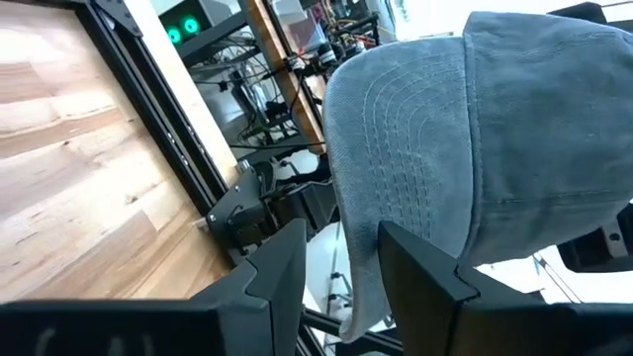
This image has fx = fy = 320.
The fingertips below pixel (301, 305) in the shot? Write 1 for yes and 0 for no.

0.

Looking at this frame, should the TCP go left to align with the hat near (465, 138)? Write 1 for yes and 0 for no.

0

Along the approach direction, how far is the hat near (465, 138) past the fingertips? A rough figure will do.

30 millimeters.

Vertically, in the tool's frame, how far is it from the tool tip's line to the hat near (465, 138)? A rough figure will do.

Up: 27 millimeters.

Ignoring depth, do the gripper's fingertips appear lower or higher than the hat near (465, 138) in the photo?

Lower.

